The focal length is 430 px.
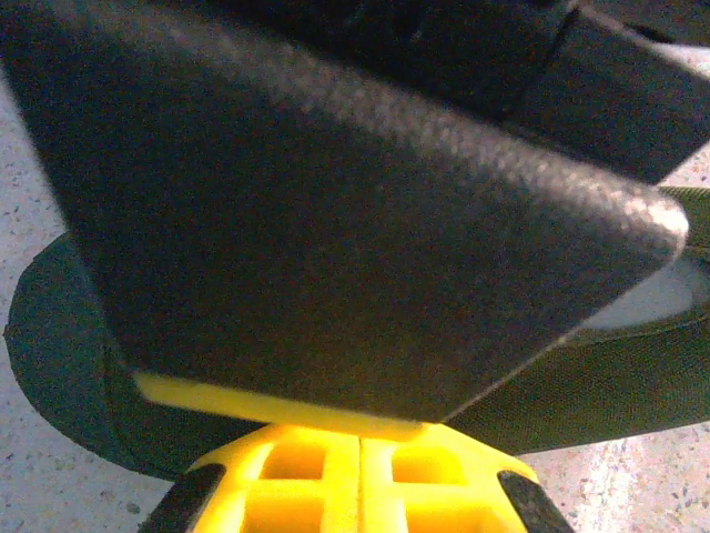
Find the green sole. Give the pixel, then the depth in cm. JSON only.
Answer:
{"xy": [67, 368], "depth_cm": 13.5}

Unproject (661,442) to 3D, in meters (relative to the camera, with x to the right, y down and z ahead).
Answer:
(0.111, 0.064, 0.155)

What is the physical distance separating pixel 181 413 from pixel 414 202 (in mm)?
123

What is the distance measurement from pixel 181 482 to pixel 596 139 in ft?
0.217

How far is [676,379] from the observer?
4.98 inches

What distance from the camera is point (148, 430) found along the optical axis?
130 millimetres

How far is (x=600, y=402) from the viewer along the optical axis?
0.413 ft

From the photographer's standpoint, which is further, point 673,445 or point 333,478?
point 673,445

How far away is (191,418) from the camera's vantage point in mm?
130

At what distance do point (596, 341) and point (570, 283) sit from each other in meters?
0.112

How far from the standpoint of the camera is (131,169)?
0.100 ft

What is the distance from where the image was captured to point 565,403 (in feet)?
0.415

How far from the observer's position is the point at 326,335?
4.1 centimetres

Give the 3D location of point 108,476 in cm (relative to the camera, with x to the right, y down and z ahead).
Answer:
(-9.3, 7.9, 16.0)

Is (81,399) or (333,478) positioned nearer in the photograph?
(333,478)

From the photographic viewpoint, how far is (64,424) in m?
0.134
